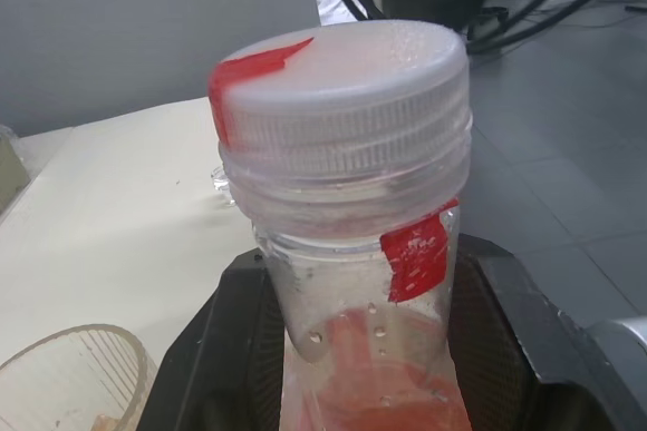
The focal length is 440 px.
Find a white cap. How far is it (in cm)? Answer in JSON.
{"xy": [345, 143], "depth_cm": 5.3}
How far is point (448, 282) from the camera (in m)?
0.071
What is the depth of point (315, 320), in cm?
7.2
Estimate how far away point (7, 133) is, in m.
0.490
